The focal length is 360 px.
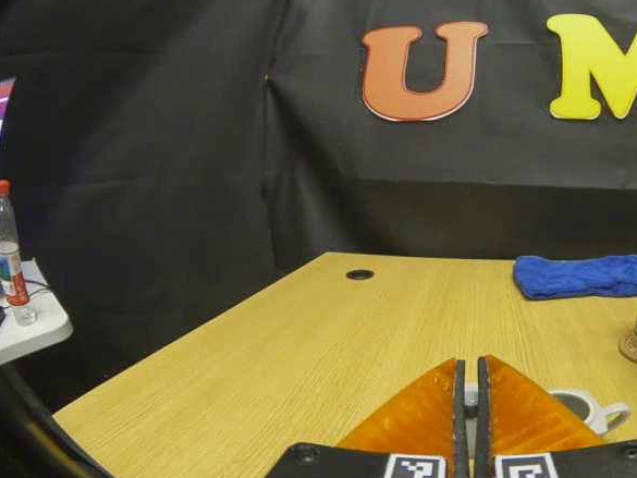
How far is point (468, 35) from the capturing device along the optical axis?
0.592m

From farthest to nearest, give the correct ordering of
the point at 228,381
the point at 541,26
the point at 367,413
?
the point at 541,26
the point at 228,381
the point at 367,413

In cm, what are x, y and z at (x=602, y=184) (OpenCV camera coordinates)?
(52.2, -11.6, 47.4)

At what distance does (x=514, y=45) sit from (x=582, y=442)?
78.7 cm

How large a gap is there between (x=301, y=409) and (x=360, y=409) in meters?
0.053

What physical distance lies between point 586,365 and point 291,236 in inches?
29.84

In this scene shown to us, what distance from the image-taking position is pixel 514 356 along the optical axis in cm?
30.1

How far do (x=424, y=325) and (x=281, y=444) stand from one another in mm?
258

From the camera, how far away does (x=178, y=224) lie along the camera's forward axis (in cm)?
75.0

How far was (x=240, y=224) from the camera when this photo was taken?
2.828ft

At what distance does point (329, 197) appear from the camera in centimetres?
84.0

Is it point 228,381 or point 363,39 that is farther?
point 363,39

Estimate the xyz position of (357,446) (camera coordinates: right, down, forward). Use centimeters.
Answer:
(0.4, 7.0, 8.6)

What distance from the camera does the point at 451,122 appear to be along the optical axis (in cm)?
63.9

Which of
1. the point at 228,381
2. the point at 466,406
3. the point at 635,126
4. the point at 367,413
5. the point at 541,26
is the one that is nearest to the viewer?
the point at 466,406

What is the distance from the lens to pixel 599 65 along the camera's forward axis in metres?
0.432

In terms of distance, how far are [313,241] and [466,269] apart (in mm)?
415

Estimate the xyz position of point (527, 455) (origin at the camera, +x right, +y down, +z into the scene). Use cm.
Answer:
(4.4, 6.6, 6.0)

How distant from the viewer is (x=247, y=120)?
0.841 metres

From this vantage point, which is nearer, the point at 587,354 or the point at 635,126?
the point at 587,354

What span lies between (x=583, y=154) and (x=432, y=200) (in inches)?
13.05

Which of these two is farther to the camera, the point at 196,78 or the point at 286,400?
the point at 196,78

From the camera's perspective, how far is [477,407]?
3.80 inches
